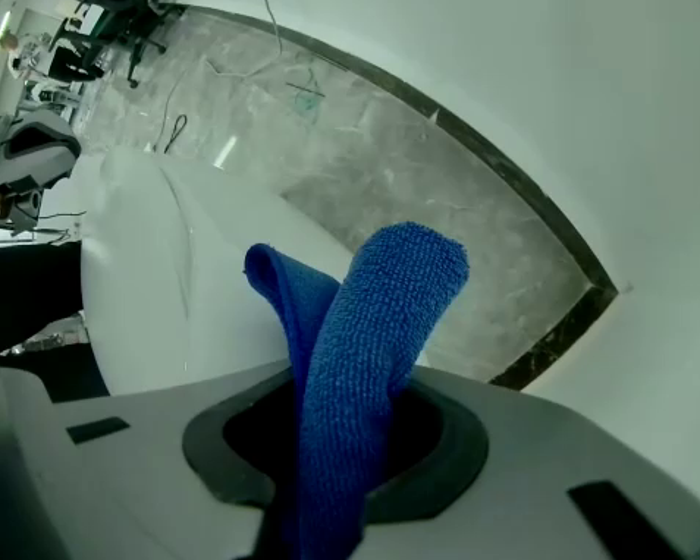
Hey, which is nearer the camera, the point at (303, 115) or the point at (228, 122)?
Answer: point at (303, 115)
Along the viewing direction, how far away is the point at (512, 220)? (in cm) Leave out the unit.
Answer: 41.2
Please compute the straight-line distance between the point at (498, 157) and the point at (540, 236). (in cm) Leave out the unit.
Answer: 19.9
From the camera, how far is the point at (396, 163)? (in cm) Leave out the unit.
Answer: 47.1
